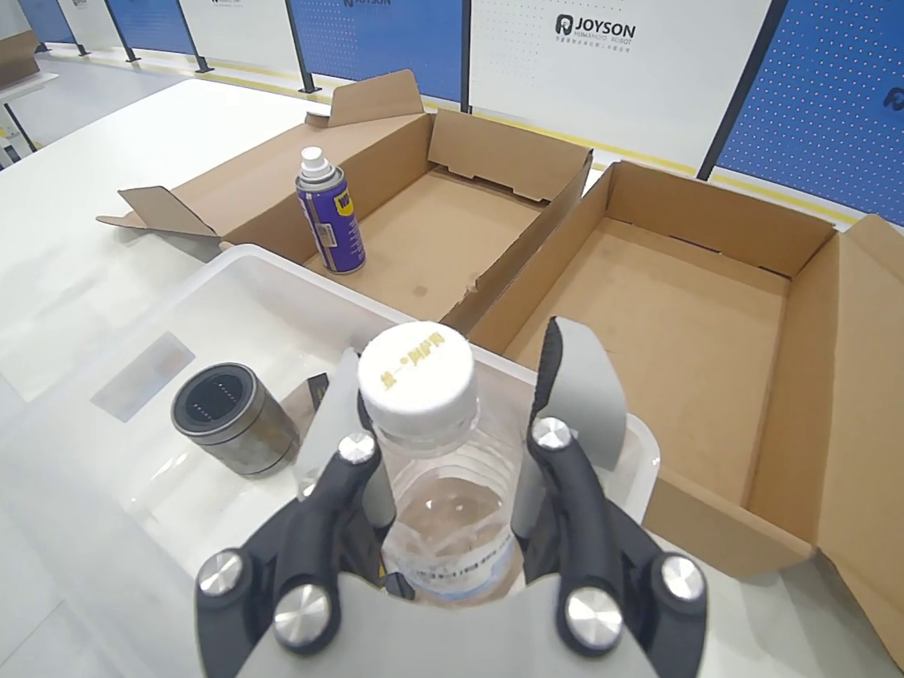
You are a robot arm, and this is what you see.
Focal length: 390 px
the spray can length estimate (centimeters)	12
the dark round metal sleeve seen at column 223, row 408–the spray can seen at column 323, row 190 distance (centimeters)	19
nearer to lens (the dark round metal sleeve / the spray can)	dark round metal sleeve
